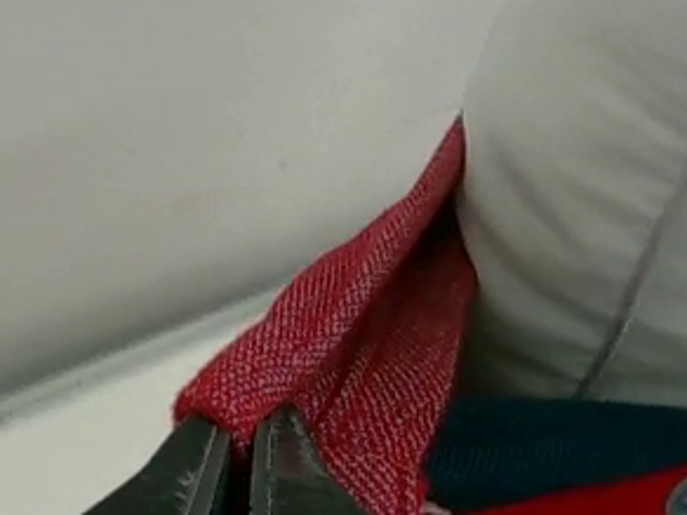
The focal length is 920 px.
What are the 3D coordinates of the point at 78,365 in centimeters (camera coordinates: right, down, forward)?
(-23.6, 9.7, 80.2)

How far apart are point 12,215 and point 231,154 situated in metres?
0.186

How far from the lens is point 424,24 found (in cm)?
78.9

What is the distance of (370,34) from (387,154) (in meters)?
0.167

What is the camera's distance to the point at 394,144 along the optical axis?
892 mm

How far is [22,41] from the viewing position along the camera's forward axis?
1.783ft

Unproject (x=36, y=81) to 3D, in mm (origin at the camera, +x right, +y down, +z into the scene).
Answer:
(-193, -110, 571)

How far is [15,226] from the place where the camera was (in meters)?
0.647

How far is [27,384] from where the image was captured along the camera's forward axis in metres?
0.779

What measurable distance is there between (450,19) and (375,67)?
7.9 cm

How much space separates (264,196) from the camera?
817mm

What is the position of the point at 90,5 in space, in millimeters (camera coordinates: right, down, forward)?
(-154, -152, 558)

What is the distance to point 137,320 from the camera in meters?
0.826

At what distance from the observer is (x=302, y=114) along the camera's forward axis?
0.769m

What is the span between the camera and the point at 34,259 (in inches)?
26.90
